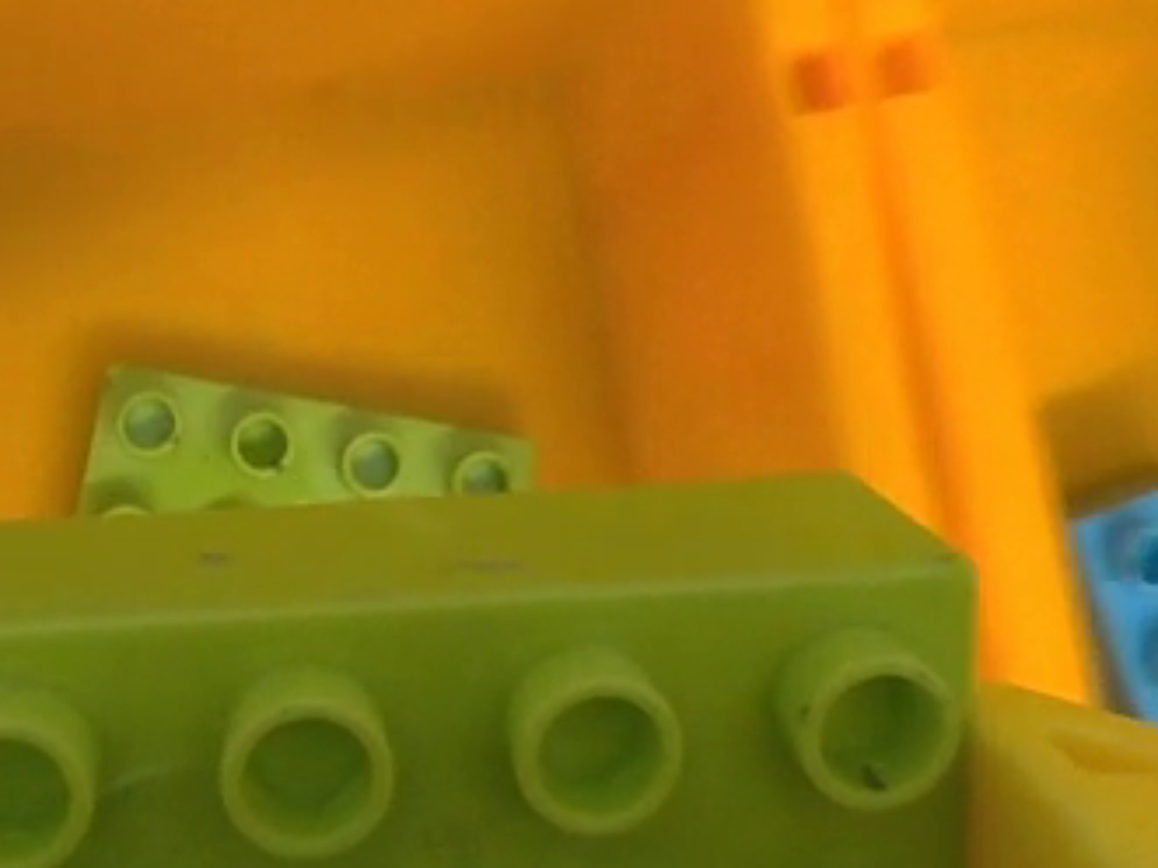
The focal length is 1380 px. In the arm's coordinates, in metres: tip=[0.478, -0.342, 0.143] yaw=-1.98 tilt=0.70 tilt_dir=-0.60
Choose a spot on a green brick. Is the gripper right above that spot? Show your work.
Green brick: pixel (519, 785)
Going straight down, the gripper lands at: (428, 764)
Error right in the picture ≈ 0.003 m
Error up in the picture ≈ 0.001 m
Picture right, in the arm's axes = (cos(yaw), sin(yaw)) = (cos(-1.98), sin(-1.98)) = (-0.398, -0.917)
Picture up, in the arm's axes = (-sin(yaw), cos(yaw)) = (0.917, -0.398)
Move = error right × picture right + error up × picture up = 0.003 × (-0.398, -0.917) + 0.001 × (0.917, -0.398) = (0.000, -0.003) m
Goal = tip + move = (0.478, -0.342) + (0.000, -0.003) = (0.478, -0.345) m
Length of the move = √(0.000² + (-0.003)²) = 0.003 m
Lined up (within 0.02 m)? 0.003 < 0.02, so yes
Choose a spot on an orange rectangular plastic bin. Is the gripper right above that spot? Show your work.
Orange rectangular plastic bin: pixel (418, 120)
Going straight down, the gripper lands at: (428, 764)
Error right in the picture ≈ 0.015 m
Error up in the picture ≈ 0.081 m
Picture right, in the arm's axes = (cos(yaw), sin(yaw)) = (cos(-1.98), sin(-1.98)) = (-0.398, -0.917)
Picture up, in the arm's axes = (-sin(yaw), cos(yaw)) = (0.917, -0.398)
Move = error right × picture right + error up × picture up = 0.015 × (-0.398, -0.917) + 0.081 × (0.917, -0.398) = (0.068, -0.046) m
Goal = tip + move = (0.478, -0.342) + (0.068, -0.046) = (0.546, -0.388) m
Length of the move = √(0.068² + (-0.046)²) = 0.082 m
Lined up (within 0.02 m)? 0.082 ≥ 0.02, so no
